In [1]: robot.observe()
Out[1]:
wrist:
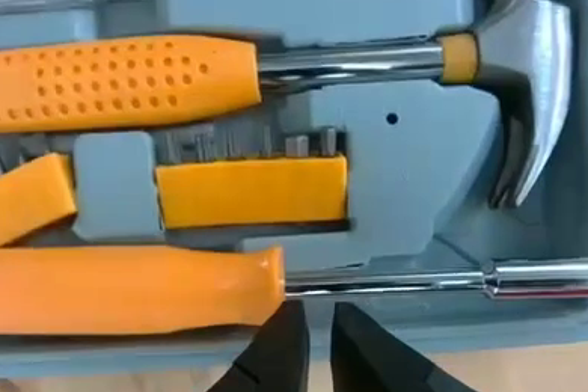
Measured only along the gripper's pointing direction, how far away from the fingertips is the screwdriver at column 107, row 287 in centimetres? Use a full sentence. The approach-axis offset between the TCP and the screwdriver at column 107, row 287 is 1.5 centimetres.
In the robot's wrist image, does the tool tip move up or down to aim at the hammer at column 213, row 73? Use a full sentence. As shown by the wrist cam, the gripper reaches the hammer at column 213, row 73 in aim by moving up.
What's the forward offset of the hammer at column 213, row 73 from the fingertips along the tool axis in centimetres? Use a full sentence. Looking down the gripper's axis, the fingertips are behind the hammer at column 213, row 73 by 3.3 centimetres.
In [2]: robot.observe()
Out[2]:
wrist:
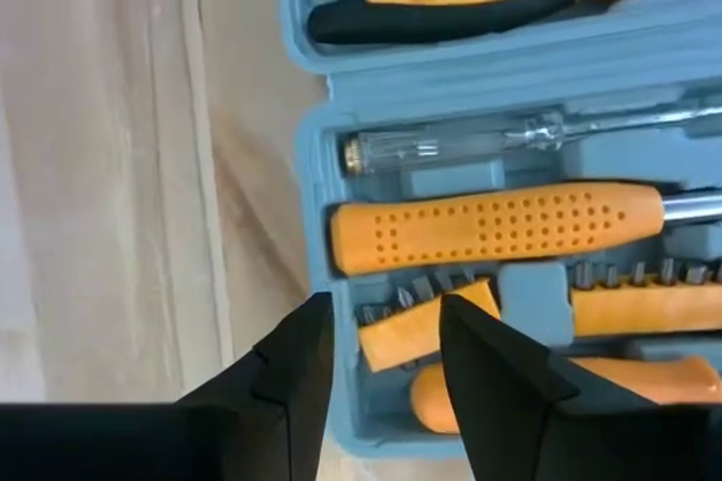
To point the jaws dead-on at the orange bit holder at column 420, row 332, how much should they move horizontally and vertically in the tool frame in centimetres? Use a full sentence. In the wrist camera view, aligning the jaws with the orange bit holder at column 420, row 332 takes a move of 1.0 centimetres right and 2.5 centimetres down.
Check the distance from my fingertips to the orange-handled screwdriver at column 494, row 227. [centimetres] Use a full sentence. From the end effector fingertips to the orange-handled screwdriver at column 494, row 227 it is 5.2 centimetres.
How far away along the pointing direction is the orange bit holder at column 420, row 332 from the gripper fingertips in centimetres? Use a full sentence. In the gripper's forward direction, the gap from the tips to the orange bit holder at column 420, row 332 measures 3.4 centimetres.
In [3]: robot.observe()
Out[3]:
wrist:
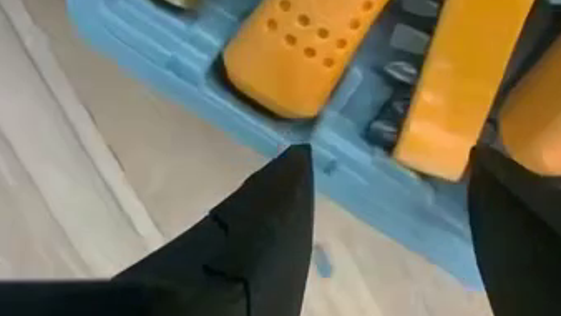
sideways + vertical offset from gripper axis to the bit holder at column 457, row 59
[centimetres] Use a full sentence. The horizontal and vertical correction to target the bit holder at column 457, row 59 is 1.0 centimetres right and 2.0 centimetres up.
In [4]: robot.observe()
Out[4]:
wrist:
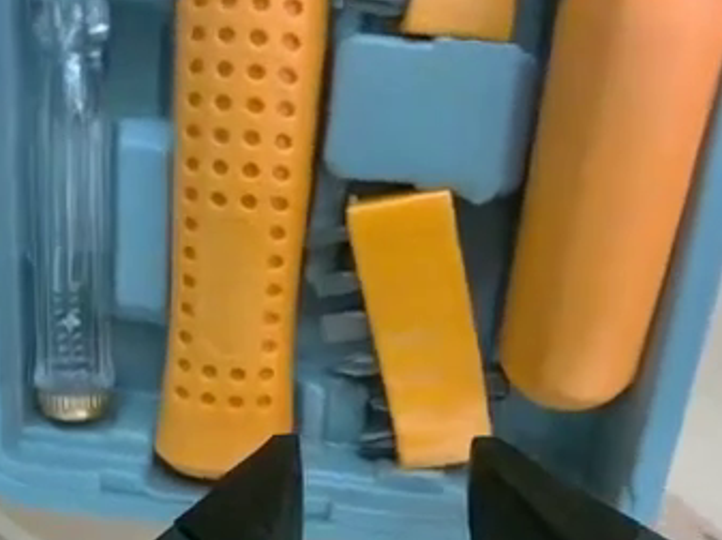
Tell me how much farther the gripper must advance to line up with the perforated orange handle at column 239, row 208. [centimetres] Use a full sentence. The remaining forward travel before the fingers are even with the perforated orange handle at column 239, row 208 is 1.6 centimetres.
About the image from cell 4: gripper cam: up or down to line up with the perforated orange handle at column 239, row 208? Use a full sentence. In the wrist camera frame, the gripper points at the perforated orange handle at column 239, row 208 by going up.
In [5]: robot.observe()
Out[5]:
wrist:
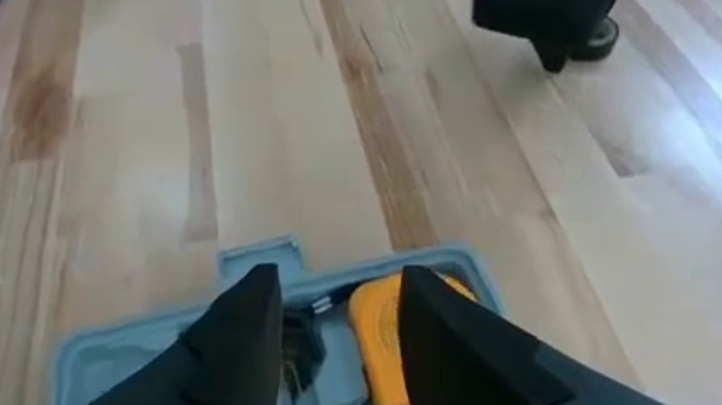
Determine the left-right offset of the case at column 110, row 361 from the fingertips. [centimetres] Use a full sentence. Seen from the wrist camera, the case at column 110, row 361 is offset from the fingertips by 10.0 centimetres left.
